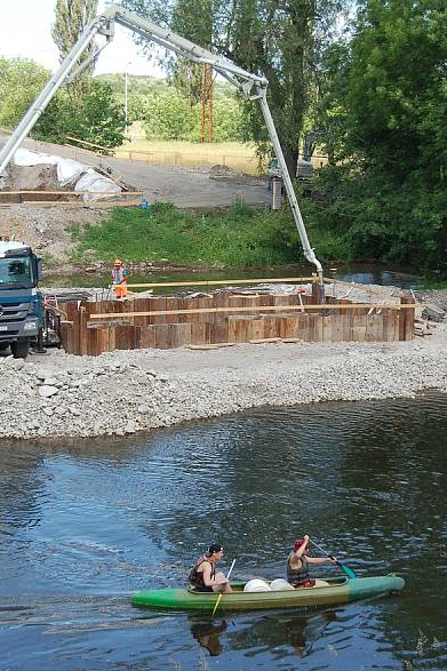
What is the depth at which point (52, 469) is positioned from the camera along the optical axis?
21.1m

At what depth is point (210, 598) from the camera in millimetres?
14588

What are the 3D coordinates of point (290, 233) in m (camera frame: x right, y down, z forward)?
(3.23, -4.86, 48.42)

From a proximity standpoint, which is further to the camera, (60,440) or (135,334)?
(135,334)

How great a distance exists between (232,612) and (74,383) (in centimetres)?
1031

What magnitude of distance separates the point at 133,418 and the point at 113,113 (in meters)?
50.9

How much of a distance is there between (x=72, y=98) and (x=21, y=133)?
150ft

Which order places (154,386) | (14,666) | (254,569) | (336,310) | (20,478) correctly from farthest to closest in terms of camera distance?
1. (336,310)
2. (154,386)
3. (20,478)
4. (254,569)
5. (14,666)

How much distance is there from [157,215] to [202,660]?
42.1 m

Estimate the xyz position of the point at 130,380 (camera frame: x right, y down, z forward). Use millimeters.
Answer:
(-2244, 1082, 24480)

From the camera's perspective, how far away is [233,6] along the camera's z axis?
51.6 m

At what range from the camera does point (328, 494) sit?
19.8 metres

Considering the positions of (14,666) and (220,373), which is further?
(220,373)

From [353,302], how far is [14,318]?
12761 millimetres

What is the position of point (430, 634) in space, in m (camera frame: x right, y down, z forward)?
(2.95, 4.27, 14.29)

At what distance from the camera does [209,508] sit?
61.9 feet

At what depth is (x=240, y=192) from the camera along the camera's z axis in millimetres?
62309

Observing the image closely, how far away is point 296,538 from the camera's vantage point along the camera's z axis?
17540 millimetres

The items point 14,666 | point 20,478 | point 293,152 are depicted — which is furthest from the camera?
point 293,152

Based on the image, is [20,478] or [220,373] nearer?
[20,478]

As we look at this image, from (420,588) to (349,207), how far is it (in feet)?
104

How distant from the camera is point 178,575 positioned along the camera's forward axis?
1611cm

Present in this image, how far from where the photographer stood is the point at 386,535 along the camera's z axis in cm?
1789
